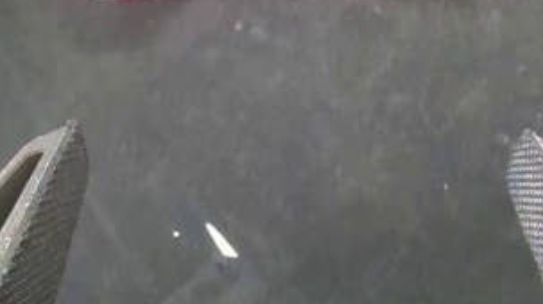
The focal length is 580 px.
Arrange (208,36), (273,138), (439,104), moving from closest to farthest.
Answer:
1. (439,104)
2. (273,138)
3. (208,36)

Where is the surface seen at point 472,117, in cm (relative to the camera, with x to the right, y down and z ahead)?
(8.8, -1.5, 25.9)

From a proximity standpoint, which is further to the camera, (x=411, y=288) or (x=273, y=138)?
(x=273, y=138)

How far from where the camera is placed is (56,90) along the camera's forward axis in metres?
0.34

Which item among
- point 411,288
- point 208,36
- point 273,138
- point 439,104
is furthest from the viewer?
point 208,36

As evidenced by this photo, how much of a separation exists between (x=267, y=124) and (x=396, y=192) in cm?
7.3

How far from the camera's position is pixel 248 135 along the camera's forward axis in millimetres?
292

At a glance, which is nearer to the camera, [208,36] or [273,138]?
[273,138]

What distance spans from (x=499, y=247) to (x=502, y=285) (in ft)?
0.05

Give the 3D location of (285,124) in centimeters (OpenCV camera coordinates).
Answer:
(0.7, -1.3, 28.7)

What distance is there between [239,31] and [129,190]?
10.3 cm

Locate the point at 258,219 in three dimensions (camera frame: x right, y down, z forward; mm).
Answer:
(-6, 32, 276)

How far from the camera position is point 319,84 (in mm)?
288

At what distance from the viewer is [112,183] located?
31.0 centimetres

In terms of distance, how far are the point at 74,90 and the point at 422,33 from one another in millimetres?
197

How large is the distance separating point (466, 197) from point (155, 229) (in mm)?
150

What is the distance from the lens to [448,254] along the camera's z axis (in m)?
0.24

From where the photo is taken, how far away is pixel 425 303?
0.24 metres

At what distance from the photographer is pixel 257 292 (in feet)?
0.87

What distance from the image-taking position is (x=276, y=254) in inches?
10.52

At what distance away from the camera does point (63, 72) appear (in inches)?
13.65

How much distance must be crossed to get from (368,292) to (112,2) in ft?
0.75
